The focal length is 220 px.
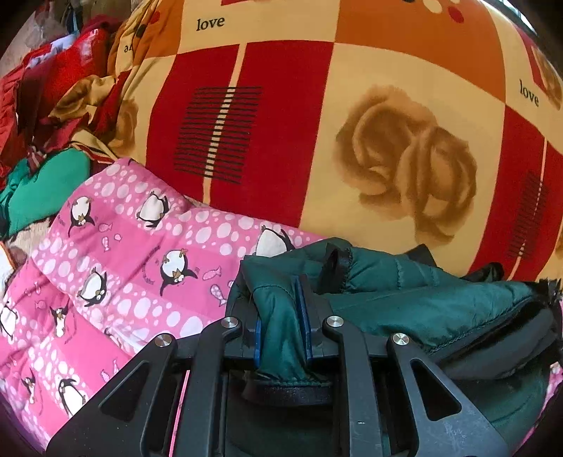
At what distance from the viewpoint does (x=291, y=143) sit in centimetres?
24.4

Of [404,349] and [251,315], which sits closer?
[404,349]

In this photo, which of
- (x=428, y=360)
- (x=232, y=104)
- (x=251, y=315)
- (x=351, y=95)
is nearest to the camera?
(x=428, y=360)

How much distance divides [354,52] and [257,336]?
0.974ft

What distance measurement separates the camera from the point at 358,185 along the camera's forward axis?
0.769 ft

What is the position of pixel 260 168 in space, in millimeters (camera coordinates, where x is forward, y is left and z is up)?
(261, 22, 76)

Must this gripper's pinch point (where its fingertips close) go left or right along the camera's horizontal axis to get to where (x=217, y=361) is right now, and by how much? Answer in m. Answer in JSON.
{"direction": "left", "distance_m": 0.019}

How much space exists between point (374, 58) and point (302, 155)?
0.523ft

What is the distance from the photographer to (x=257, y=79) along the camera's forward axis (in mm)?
238

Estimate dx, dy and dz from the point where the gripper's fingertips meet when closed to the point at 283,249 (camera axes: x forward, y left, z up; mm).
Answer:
(115, -6, 13)

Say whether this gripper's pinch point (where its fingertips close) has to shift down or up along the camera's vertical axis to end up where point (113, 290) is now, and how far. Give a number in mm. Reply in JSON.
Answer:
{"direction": "down", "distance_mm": 32}

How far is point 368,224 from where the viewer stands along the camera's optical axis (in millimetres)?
243

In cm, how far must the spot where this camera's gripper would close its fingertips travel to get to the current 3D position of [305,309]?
4.3

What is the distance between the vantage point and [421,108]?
0.602ft

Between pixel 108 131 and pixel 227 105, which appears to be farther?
pixel 108 131

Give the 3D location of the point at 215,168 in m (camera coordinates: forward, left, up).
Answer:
(0.274, 0.085, 0.083)

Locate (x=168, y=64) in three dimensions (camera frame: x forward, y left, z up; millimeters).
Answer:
(254, 188, 284)

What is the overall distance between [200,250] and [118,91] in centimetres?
36.0

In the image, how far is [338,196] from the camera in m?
0.244

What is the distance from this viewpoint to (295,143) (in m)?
0.243

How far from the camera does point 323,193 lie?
24.8cm

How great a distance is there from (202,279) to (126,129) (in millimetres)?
321

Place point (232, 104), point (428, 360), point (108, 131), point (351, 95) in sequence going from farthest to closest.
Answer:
point (108, 131)
point (232, 104)
point (351, 95)
point (428, 360)

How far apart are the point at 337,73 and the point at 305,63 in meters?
0.044

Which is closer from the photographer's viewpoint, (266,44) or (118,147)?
(266,44)

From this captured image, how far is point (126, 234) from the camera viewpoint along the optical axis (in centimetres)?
23.8

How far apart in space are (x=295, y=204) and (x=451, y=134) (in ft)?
0.728
